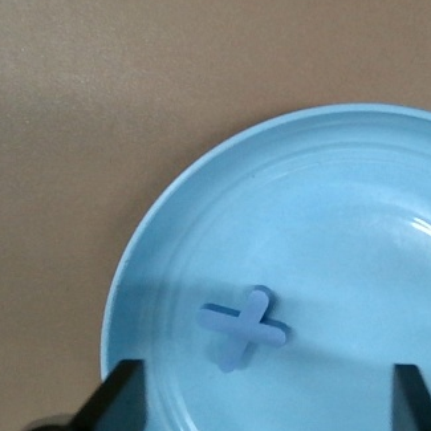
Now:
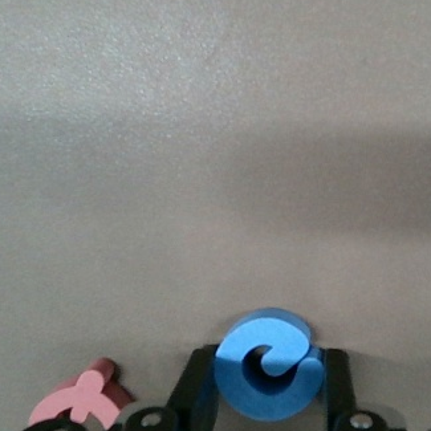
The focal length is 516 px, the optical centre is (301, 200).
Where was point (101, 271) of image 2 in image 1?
out of view
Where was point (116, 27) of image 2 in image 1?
out of view
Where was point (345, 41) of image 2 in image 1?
out of view
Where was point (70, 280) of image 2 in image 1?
out of view
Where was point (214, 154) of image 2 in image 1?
out of view
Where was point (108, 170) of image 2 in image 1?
out of view
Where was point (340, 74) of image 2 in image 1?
out of view
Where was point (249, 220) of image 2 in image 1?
out of view
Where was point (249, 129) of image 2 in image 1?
out of view
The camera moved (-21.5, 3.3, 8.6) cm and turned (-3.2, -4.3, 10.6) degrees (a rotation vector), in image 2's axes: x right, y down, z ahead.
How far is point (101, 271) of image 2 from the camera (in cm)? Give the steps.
Same point in image 1: out of view, so can't triangulate
Depth by eye ~ 15.8 cm
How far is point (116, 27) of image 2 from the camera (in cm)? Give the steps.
Same point in image 1: out of view, so can't triangulate
Depth by eye ~ 14.6 cm
